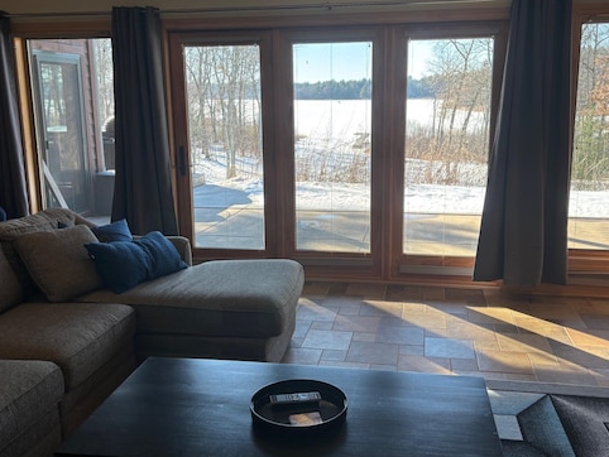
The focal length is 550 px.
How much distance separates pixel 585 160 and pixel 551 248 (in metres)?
0.68

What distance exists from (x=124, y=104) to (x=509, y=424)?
3372 millimetres

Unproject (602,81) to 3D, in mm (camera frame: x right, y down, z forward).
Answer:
(2071, -1025, 3800)

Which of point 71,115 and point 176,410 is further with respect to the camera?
point 71,115

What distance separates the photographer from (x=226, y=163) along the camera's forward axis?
4441 mm

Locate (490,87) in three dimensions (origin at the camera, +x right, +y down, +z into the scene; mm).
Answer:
(1351, -1022, 3967)

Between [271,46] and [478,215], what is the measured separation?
2043 mm

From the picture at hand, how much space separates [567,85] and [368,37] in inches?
56.2

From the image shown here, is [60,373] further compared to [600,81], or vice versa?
[600,81]

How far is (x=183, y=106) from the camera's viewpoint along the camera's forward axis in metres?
4.38

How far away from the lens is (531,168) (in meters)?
3.78

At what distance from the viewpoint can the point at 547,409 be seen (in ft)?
8.34

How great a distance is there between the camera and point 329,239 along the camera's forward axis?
4.47m

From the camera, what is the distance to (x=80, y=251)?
113 inches

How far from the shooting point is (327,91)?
13.8 ft

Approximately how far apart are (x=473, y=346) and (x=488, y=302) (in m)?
0.81

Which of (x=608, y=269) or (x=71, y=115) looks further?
(x=71, y=115)

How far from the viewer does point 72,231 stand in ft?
9.64

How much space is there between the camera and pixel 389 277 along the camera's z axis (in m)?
4.41

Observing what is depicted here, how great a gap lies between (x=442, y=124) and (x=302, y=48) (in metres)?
1.21

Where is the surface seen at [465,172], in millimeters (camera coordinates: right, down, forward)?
(1214, -424, 4142)

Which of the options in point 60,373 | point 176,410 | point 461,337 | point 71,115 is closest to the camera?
point 176,410

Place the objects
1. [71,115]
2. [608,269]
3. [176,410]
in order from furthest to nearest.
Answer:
1. [71,115]
2. [608,269]
3. [176,410]
